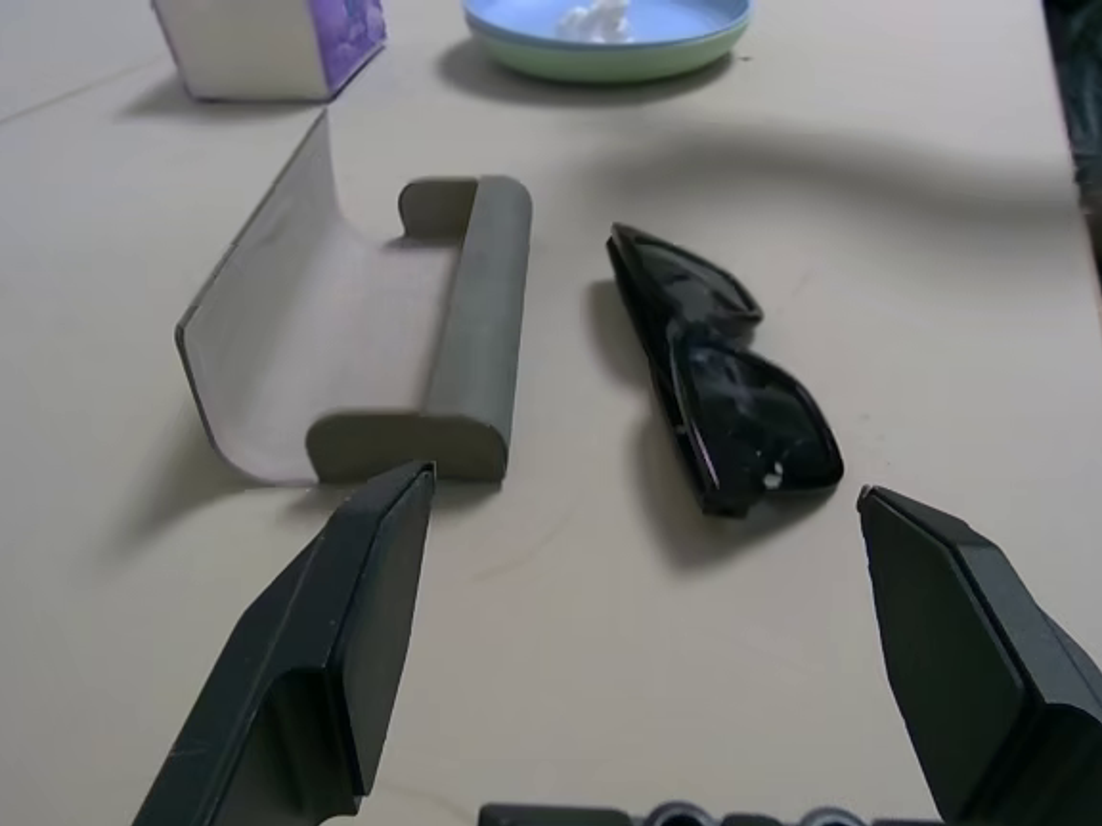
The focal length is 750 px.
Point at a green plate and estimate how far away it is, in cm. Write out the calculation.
Location: (611, 64)
Edges: (479, 42), (735, 42)
Span in the image = 735 − 479 = 256 px
Physical span ≈ 16.2 cm
Distance from the camera = focal length × physical span / span in the image = 750 × 16.2 / 256 = 47.5 cm
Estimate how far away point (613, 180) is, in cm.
37.1
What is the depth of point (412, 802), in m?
0.167
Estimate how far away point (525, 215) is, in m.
0.306
